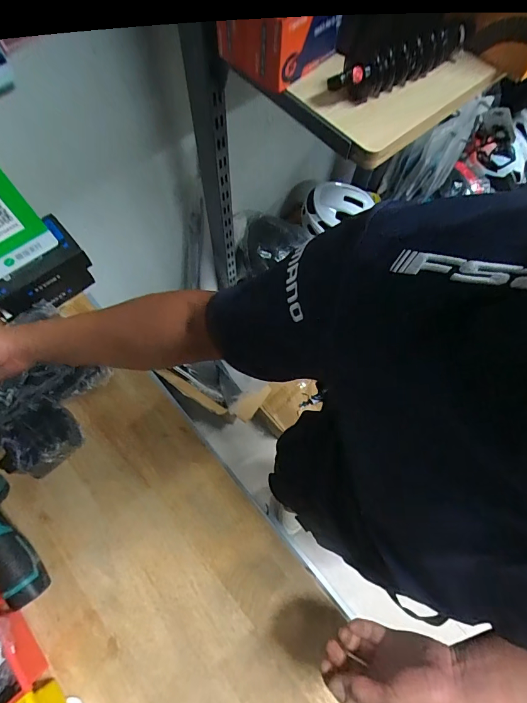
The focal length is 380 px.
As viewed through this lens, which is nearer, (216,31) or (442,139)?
(216,31)

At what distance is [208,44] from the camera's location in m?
0.451

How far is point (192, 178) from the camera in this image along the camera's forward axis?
2.490ft

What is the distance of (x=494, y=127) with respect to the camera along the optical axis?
3.267 ft

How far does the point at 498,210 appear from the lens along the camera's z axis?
21.6 cm

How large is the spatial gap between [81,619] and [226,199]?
720mm

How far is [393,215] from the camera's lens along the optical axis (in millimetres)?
253

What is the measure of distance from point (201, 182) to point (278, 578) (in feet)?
2.365

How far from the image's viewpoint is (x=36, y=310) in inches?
25.14

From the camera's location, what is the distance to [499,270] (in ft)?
0.669

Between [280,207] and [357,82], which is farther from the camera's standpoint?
[280,207]

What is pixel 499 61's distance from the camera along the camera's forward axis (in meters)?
0.458

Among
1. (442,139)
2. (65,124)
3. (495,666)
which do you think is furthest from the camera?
(442,139)

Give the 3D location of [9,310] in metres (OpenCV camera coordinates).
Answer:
(-0.416, -0.067, 0.618)

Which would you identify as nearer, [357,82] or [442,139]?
[357,82]

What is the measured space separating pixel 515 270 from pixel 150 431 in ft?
1.812

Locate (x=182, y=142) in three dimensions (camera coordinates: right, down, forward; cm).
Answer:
(-14.4, -37.1, 66.9)

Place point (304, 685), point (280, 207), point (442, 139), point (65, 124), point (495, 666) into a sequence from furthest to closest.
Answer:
1. point (280, 207)
2. point (442, 139)
3. point (65, 124)
4. point (304, 685)
5. point (495, 666)

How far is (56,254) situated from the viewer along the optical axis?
25.48 inches

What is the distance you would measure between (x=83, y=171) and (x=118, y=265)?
25.7 cm

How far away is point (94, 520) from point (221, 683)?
11.19 inches

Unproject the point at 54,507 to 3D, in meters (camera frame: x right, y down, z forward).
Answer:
(-0.320, 0.238, 0.577)

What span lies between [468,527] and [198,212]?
2.605 feet
